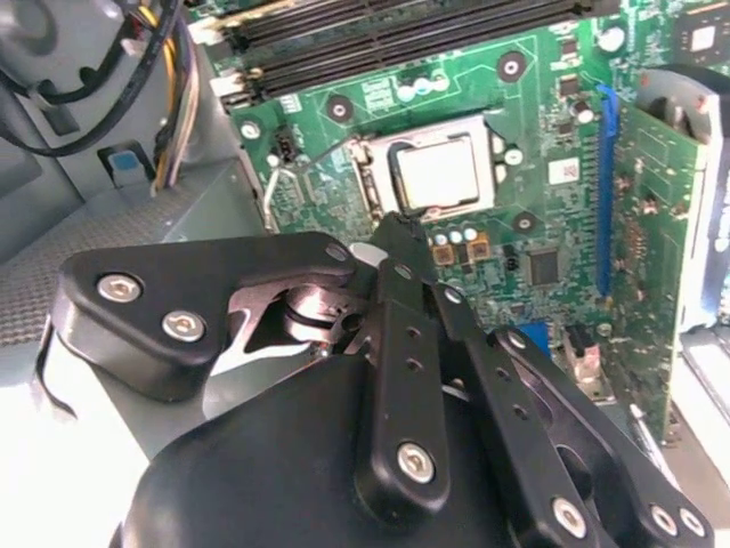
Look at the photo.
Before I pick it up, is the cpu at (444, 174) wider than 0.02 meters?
yes
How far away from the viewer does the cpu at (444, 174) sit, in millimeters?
211 millimeters
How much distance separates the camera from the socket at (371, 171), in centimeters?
21.3 centimeters
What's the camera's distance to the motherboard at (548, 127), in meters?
0.201 meters
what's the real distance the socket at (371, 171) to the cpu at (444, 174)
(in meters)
0.034 meters
